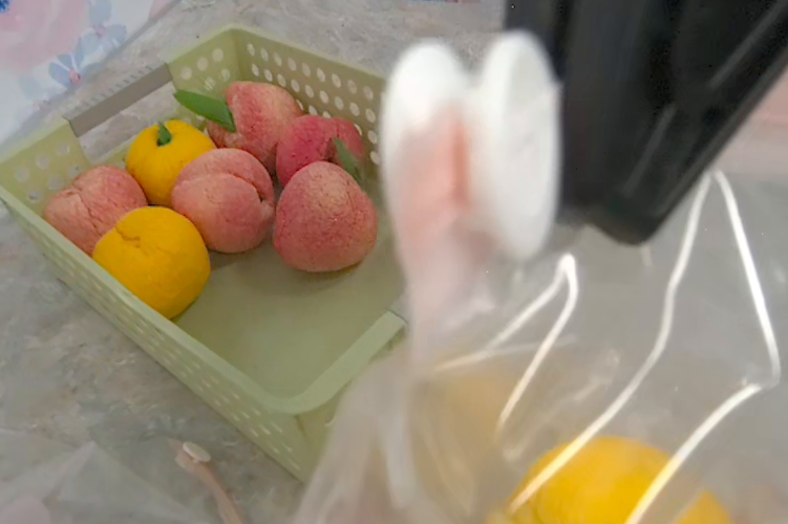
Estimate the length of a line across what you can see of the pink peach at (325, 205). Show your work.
True size ~ 6.2 cm
Endpoints: (325, 161), (325, 271)
Apparent size = 271 - 161 = 110 px
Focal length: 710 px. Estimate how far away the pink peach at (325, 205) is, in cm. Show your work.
Depth = focal length * true size / apparent size = 710 * 6.2 / 110 = 40.0 cm
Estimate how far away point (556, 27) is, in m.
0.066
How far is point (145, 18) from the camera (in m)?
0.781
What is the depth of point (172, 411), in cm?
39.4
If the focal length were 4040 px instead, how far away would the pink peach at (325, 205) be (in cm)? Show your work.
Depth = focal length * true size / apparent size = 4040 * 6.2 / 110 = 227.7 cm
